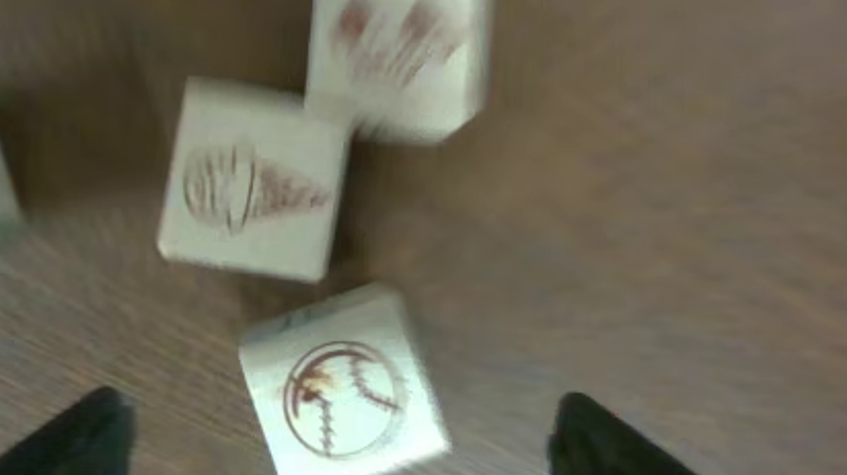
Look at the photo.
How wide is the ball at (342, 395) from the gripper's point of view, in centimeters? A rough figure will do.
2 centimeters
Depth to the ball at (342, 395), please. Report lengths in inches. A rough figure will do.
5 inches
